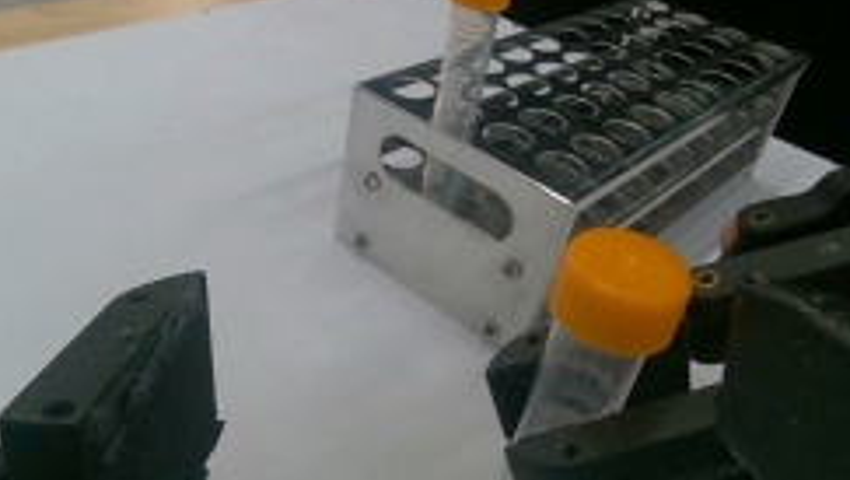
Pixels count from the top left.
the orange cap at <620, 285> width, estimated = 1.9 cm
